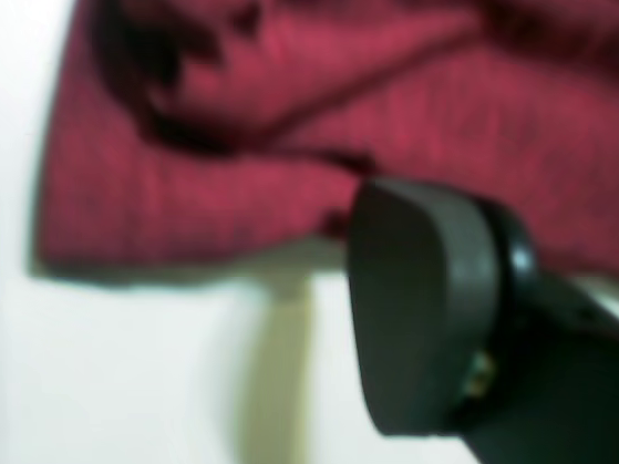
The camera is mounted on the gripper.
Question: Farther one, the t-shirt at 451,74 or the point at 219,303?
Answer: the t-shirt at 451,74

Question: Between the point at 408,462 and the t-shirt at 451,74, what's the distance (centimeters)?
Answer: 9.7 centimeters

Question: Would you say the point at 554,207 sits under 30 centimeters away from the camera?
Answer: yes

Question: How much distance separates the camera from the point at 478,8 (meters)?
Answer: 0.167 meters

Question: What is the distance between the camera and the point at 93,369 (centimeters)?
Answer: 12.1 centimeters

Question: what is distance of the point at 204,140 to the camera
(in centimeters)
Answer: 13.2 centimeters

